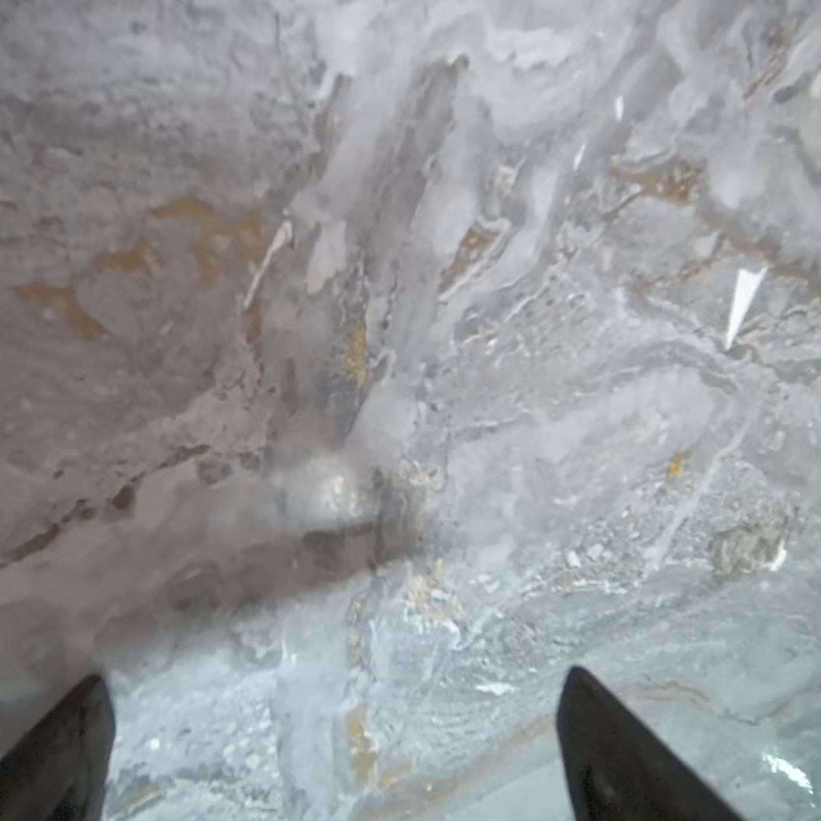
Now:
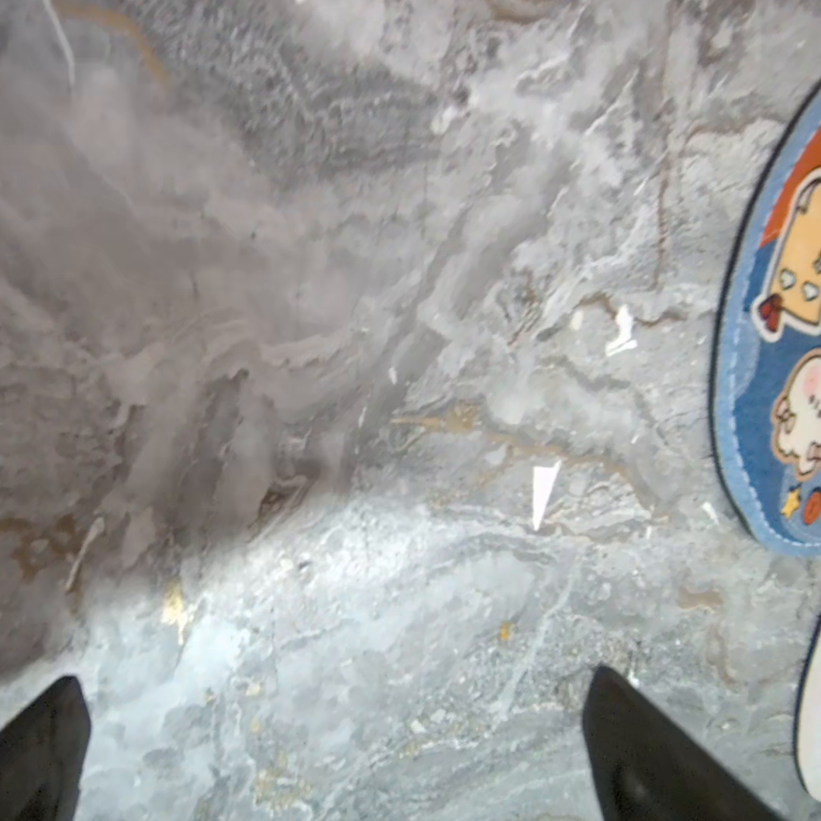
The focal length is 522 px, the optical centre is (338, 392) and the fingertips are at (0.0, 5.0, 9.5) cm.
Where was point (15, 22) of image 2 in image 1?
out of view
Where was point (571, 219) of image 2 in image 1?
out of view
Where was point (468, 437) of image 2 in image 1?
[682, 213]
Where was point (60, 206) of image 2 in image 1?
out of view
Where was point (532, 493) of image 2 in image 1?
[731, 301]
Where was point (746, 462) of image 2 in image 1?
out of view
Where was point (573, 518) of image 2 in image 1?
[765, 343]
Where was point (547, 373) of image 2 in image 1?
[775, 148]
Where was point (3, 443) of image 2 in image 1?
[191, 91]
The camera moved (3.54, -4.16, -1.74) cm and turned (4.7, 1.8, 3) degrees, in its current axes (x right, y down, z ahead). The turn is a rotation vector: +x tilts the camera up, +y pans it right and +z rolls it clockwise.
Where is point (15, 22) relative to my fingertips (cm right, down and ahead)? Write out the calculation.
Match in image 1: out of view, so can't triangulate
Depth by eye ≈ 8.4 cm
Right of the camera ≈ -5.2 cm
Down from the camera ≈ -5.6 cm
Offset = (right, down, depth) − fingertips = (-5.2, -5.6, 8.4) − (0.0, 5.0, 9.5) = (-5.2, -10.6, -1.1) cm
Would closing now pinch that exact spot? no
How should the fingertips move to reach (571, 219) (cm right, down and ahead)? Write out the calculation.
Match in image 1: out of view, so can't triangulate
Depth by eye ≈ 13.5 cm
Right of the camera ≈ 6.1 cm
Down from the camera ≈ -4.2 cm
Offset = (right, down, depth) − fingertips = (6.1, -4.2, 13.5) − (0.0, 5.0, 9.5) = (6.1, -9.2, 4.0) cm
Would closing now pinch that exact spot? no
